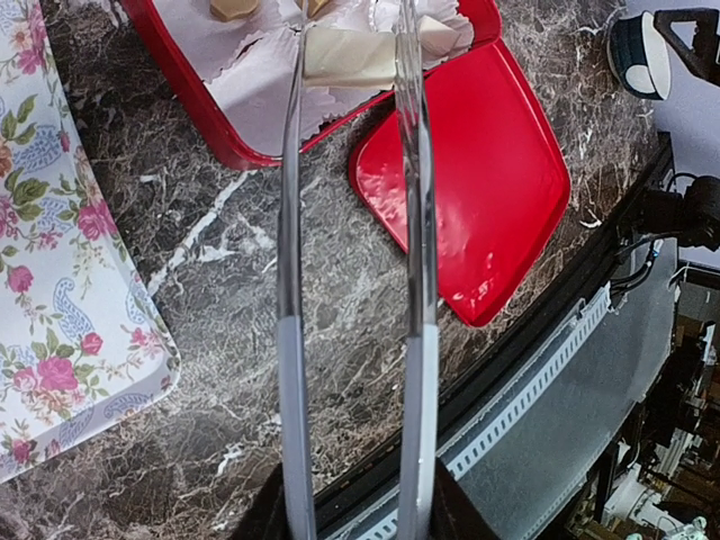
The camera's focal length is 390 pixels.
Where should a robot be, right or left of the red box located at [218, 134], to push it away from the side edge of the picture it's nearest?
left
Would cropping away the right half of the photo leave the part of the floral tray located at [88, 353] in it?
yes
